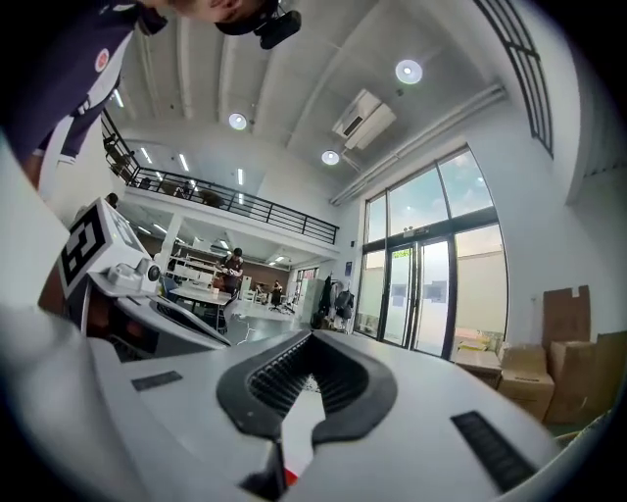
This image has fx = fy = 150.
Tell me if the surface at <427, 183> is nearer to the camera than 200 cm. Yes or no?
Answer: No.
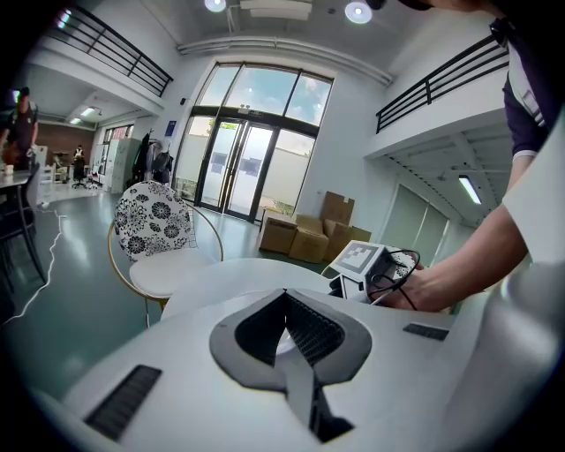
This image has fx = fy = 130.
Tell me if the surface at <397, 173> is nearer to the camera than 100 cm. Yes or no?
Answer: No.
